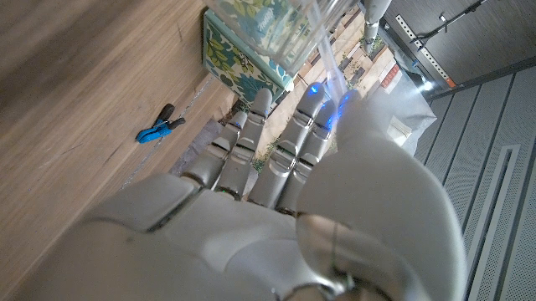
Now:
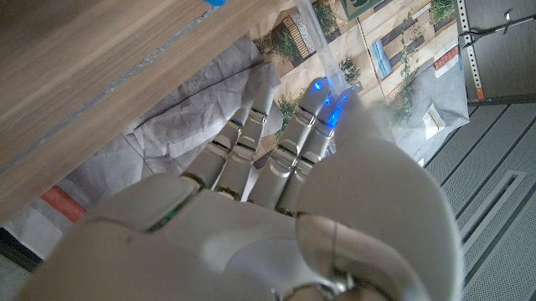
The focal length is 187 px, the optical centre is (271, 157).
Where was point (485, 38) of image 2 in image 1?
[432, 39]
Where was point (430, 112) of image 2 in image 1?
[393, 124]
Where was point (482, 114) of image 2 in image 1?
[460, 99]
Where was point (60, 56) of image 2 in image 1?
[61, 219]
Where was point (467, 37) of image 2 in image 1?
[417, 42]
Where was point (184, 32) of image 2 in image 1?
[150, 154]
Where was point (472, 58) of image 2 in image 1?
[429, 57]
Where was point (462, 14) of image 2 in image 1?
[405, 27]
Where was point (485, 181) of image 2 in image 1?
[484, 163]
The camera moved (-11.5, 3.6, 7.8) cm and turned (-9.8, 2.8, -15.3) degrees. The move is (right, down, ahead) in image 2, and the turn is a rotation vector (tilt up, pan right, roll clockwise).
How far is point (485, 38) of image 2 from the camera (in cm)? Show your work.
In image 1: (432, 39)
Lens distortion: small, but non-square pixels can throw off triangulation
Depth ~ 148.0 cm
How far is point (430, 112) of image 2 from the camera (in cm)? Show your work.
In image 1: (393, 124)
Lens distortion: small
Corrected for the turn = (393, 124) rotated by (9.8, -2.8, 15.3) degrees = (392, 125)
Parallax in x = 392 - 430 = -38 px
Pixels from centre = 392 - 271 = 121 px
Depth = (focal length * move right - pixels from centre * move ahead) / parallax = (187 * (-11.5) - 121 * 7.8) / (-38) = (-2150.5 - 943.8) / (-38) = -3094.3 / (-38) = 81.4 cm
